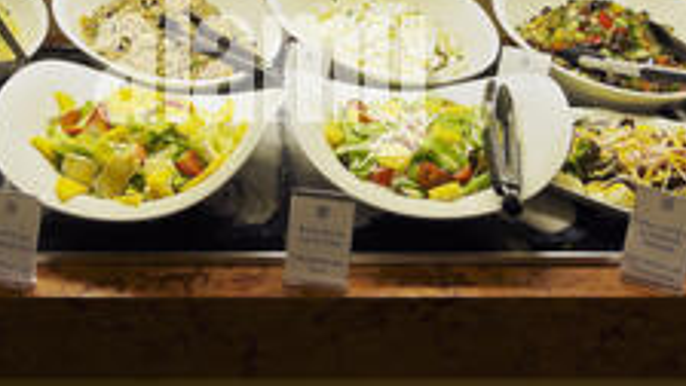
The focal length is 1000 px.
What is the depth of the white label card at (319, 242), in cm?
128.7
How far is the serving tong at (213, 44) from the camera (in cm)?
172.5
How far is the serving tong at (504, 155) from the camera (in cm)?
145.1
